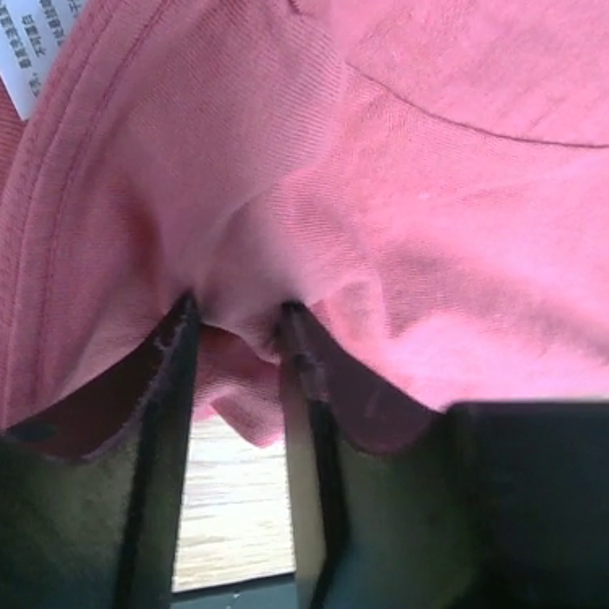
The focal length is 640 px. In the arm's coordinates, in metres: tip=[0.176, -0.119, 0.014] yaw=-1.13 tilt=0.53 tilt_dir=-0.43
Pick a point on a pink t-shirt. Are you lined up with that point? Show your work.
Pink t-shirt: at (434, 94)
Where the gripper would land: (239, 314)
Gap right in the picture ≈ 0.048 m
Gap up in the picture ≈ 0.046 m
Picture right, in the arm's axes = (cos(yaw), sin(yaw)) = (cos(-1.13), sin(-1.13)) = (0.427, -0.904)
Picture up, in the arm's axes = (-sin(yaw), cos(yaw)) = (0.904, 0.427)
Move = gap right · picture right + gap up · picture up = 0.048 · (0.427, -0.904) + 0.046 · (0.904, 0.427) = (0.062, -0.024) m
Goal = tip + move = (0.176, -0.119) + (0.062, -0.024) = (0.238, -0.143) m
Length of the move = √(0.062² + (-0.024)²) = 0.066 m
Lined up (within 0.02 m)? 0.066 ≥ 0.02, so no
